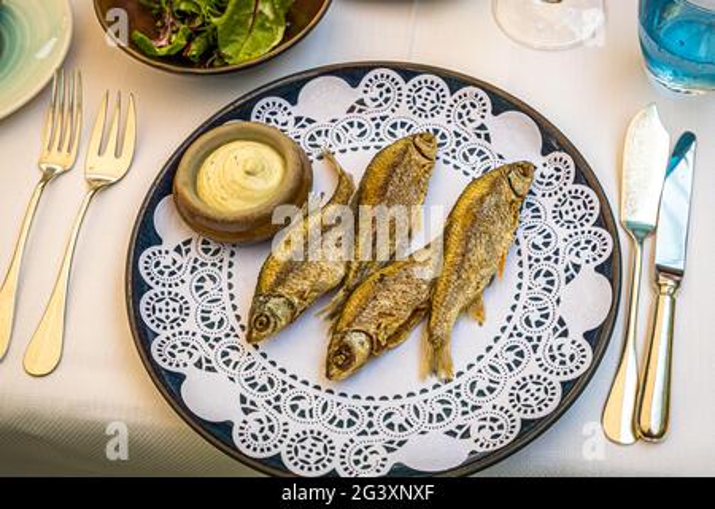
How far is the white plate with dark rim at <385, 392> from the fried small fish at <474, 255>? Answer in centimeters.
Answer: 10 centimeters.
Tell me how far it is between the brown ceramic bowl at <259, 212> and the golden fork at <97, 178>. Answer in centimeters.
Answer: 12 centimeters.
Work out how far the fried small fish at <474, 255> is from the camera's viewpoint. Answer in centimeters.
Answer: 79 centimeters.
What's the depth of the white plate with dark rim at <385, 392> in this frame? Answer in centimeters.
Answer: 76 centimeters.
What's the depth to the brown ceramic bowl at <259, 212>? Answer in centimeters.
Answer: 79 centimeters.
